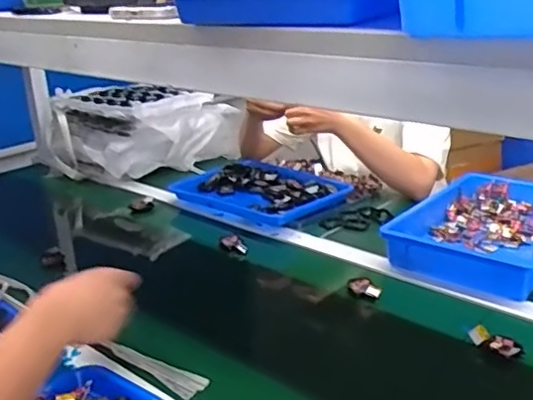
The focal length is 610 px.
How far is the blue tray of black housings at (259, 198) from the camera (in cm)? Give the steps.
Opposite edges: (168, 188), (351, 190)
Physical span ≈ 38.6 cm
Span in pixels = √((351 − 168)² + (190 − 188)²) = 183 px
Depth = focal length × physical span / span in pixels = 610 × 38.6 / 183 = 128.7 cm
